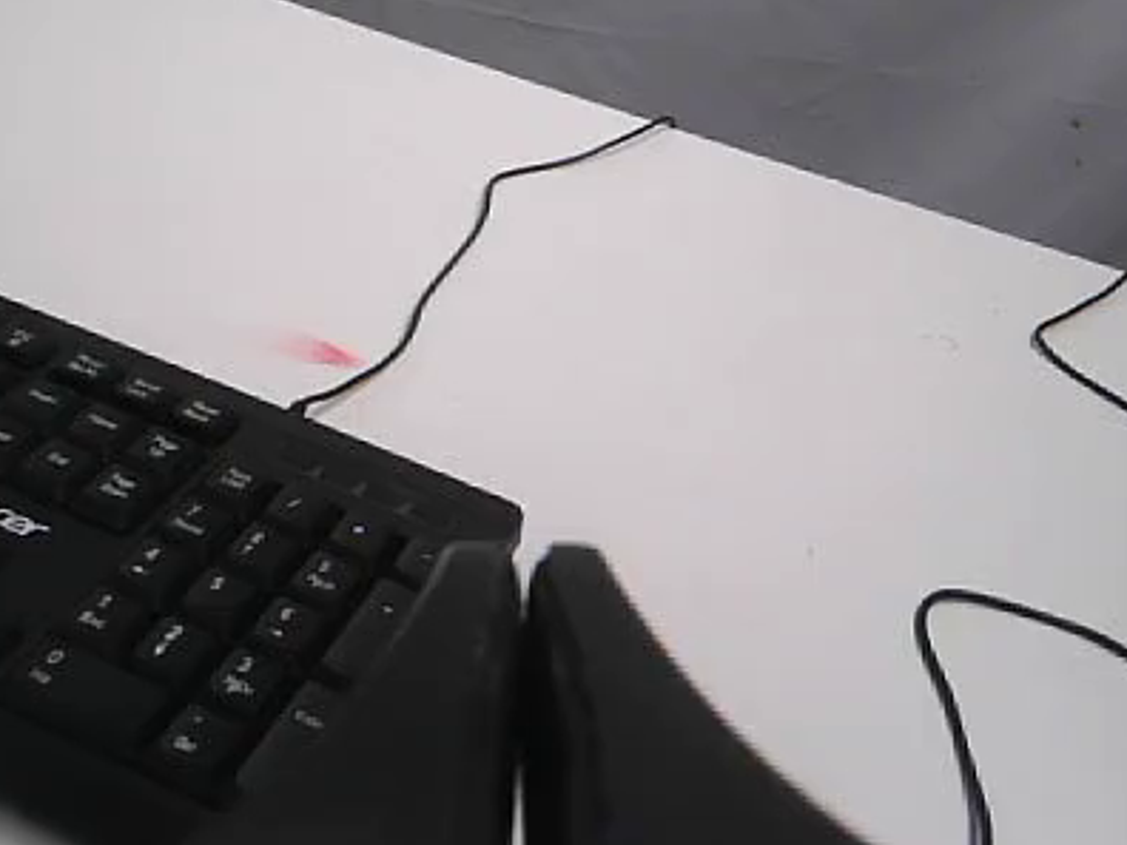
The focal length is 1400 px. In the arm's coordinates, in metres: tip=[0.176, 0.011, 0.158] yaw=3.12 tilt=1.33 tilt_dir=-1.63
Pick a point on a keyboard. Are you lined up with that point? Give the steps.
Keyboard: pixel (46, 561)
Where the gripper would land, going straight down: below the image
Offset right in the image ≈ -0.083 m
Offset up in the image ≈ 0.170 m
Image right, in the arm's axes = (cos(yaw), sin(yaw)) = (cos(3.12), sin(3.12)) = (-1.000, 0.022)
Image up, in the arm's axes = (-sin(yaw), cos(yaw)) = (-0.022, -1.000)
Move = offset right · image right + offset up · image up = -0.083 · (-1.000, 0.022) + 0.170 · (-0.022, -1.000) = (0.079, -0.172) m
Goal = tip + move = (0.176, 0.011) + (0.079, -0.172) = (0.255, -0.161) m
Length of the move = √(0.079² + (-0.172)²) = 0.189 m
Lined up (within 0.02 m)? 0.189 ≥ 0.02, so no
